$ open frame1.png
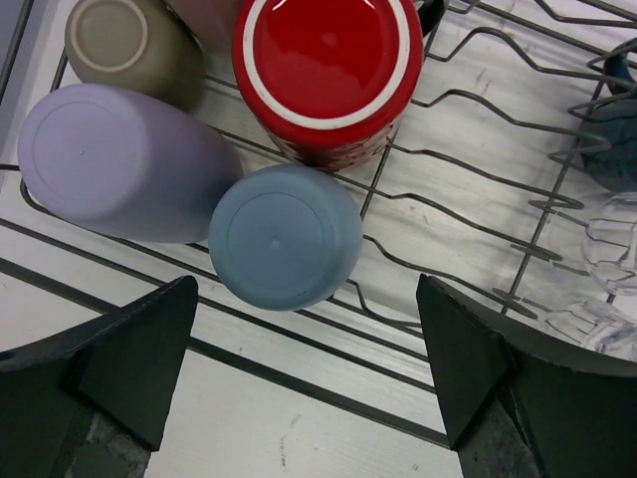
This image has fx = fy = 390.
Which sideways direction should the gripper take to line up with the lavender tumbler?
left
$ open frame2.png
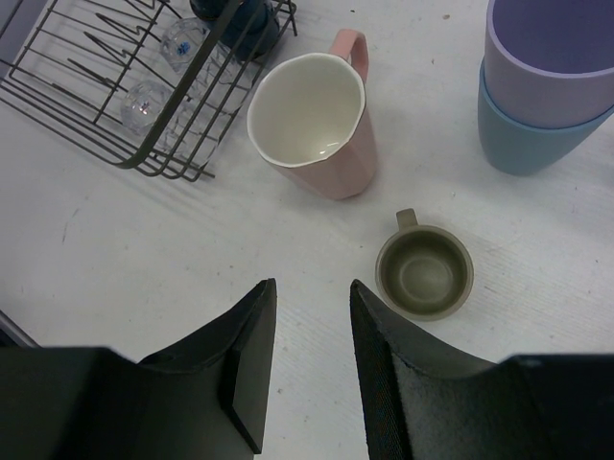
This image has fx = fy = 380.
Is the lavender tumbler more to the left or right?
right
